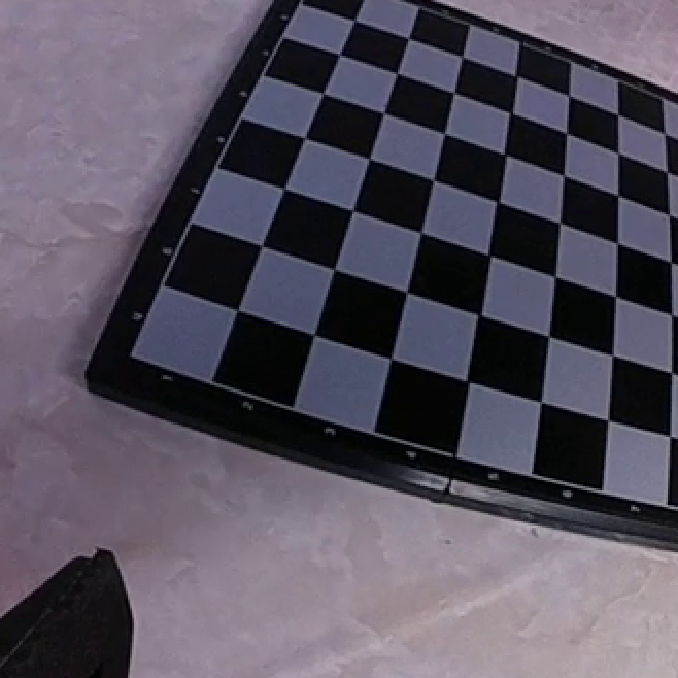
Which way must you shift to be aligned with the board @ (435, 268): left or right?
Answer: Right
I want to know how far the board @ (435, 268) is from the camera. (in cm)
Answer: 31.3 cm
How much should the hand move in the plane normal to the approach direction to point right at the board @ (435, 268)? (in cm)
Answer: 1.2 cm to the right, 6.2 cm down
